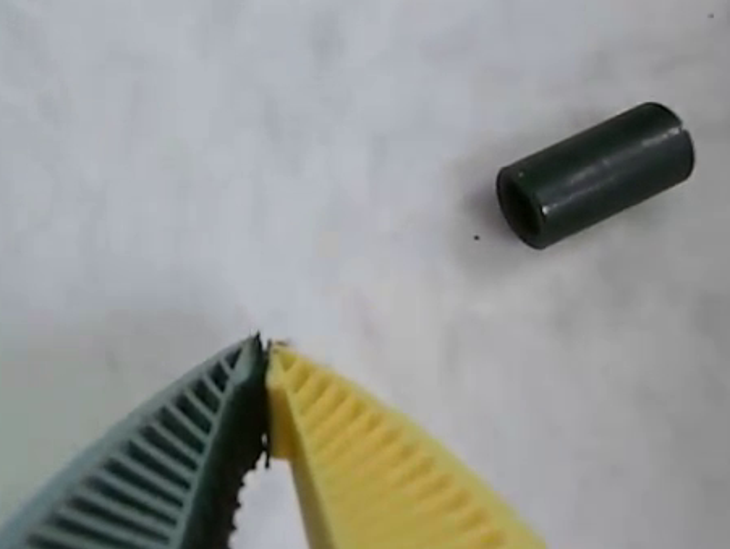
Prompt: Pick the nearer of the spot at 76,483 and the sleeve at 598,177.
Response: the spot at 76,483

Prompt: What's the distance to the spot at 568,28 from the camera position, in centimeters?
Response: about 16 cm

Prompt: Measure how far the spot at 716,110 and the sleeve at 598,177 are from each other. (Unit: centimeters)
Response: about 4 cm

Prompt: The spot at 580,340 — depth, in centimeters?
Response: about 16 cm

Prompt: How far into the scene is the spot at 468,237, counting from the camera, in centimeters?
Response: about 16 cm

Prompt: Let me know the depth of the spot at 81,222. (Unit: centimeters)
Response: about 15 cm

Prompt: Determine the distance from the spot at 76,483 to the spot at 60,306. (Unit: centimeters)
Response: about 6 cm

